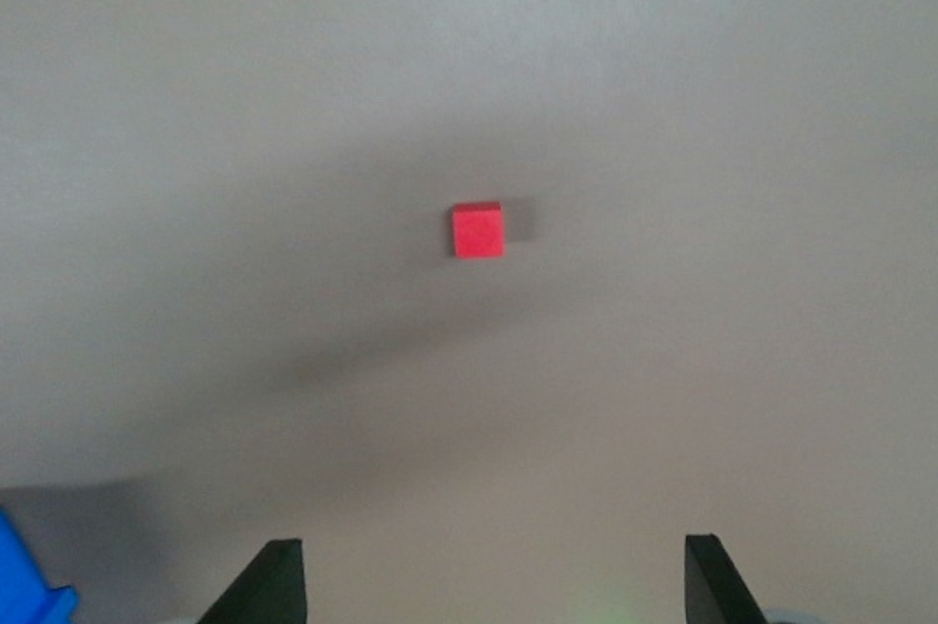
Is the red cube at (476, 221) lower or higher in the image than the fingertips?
higher
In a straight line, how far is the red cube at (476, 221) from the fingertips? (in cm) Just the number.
34.6
